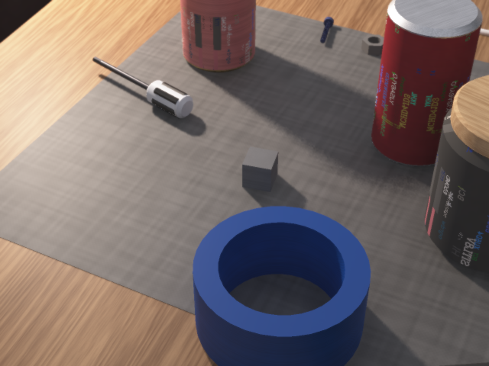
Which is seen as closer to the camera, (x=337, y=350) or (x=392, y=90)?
(x=337, y=350)

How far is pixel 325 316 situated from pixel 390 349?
0.067 m

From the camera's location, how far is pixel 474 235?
53.4 cm

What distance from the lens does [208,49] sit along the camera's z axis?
0.720 m

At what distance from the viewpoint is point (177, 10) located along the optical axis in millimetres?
824

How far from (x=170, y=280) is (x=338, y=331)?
133mm

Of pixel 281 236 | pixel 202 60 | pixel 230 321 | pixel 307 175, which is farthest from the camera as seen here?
pixel 202 60

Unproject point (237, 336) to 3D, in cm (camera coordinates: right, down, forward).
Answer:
(-0.4, 8.7, 46.7)

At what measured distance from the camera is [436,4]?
1.924 feet

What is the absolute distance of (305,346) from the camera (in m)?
0.463

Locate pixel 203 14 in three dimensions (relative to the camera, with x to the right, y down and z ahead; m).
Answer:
(-0.034, -0.142, 0.699)

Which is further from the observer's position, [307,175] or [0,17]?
[0,17]

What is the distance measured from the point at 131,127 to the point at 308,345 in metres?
0.284

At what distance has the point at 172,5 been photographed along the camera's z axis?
0.831m

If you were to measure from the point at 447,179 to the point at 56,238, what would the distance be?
0.884 feet

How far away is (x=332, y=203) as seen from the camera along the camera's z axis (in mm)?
609

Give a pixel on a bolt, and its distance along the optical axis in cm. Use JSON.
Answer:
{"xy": [327, 24], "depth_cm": 78.9}

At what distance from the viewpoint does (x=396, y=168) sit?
640mm

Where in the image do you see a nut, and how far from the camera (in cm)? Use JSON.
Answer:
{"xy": [373, 44], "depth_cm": 75.6}
